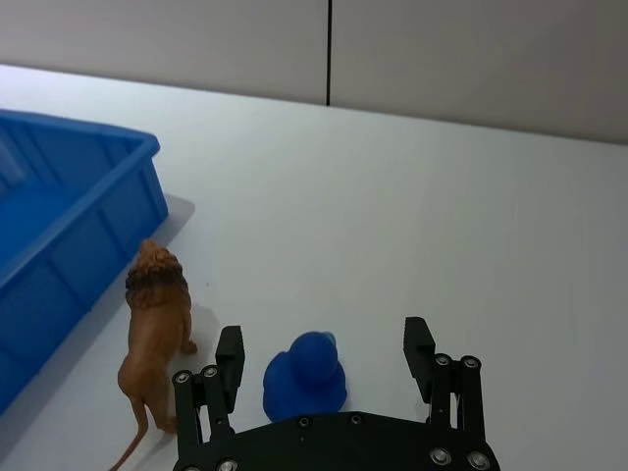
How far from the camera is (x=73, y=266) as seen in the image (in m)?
0.244

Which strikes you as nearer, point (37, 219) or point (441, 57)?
point (37, 219)

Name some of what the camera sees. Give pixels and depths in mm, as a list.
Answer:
- small blue toy (306, 376): 192 mm

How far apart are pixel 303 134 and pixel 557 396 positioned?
32.7 cm

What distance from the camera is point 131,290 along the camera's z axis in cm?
21.0

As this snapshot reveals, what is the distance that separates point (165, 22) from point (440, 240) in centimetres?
41.5

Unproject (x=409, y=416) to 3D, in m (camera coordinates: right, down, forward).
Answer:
(0.056, 0.103, 0.220)

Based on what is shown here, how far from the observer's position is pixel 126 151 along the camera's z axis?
304 mm

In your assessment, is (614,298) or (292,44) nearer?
(614,298)

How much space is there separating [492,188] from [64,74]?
1.909 ft

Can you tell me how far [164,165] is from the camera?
393mm

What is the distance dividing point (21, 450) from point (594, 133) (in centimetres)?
54.9

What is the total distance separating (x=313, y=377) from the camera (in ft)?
0.629

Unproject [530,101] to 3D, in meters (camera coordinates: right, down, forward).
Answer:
(0.232, -0.143, 0.407)

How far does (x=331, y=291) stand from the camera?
28.2 centimetres

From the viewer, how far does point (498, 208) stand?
0.342m

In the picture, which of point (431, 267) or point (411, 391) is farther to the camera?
point (431, 267)

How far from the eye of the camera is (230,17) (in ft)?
1.445
